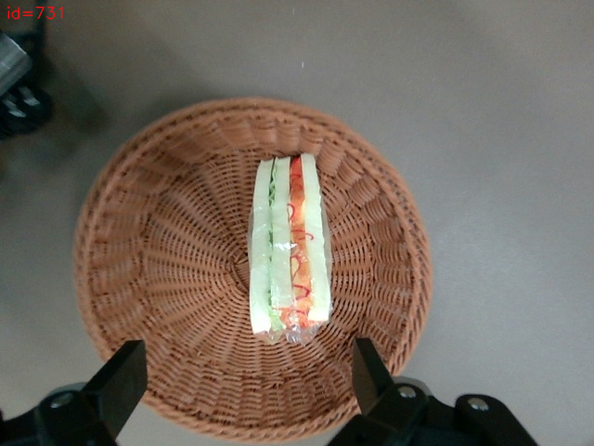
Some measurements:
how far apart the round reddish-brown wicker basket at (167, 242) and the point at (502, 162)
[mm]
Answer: 314 mm.
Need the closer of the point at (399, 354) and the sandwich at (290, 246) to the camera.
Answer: The sandwich at (290, 246).
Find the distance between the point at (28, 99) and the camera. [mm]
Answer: 297 mm.
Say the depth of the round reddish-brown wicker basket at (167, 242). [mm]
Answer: 330 mm.
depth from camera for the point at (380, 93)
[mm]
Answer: 318 mm.
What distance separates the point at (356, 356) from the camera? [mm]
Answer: 139 mm.
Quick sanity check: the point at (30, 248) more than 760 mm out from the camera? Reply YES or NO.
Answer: NO.
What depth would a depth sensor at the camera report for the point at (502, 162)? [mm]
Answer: 325 mm.
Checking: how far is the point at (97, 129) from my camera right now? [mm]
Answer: 329 mm.
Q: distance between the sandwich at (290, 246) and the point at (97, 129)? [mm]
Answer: 220 mm.
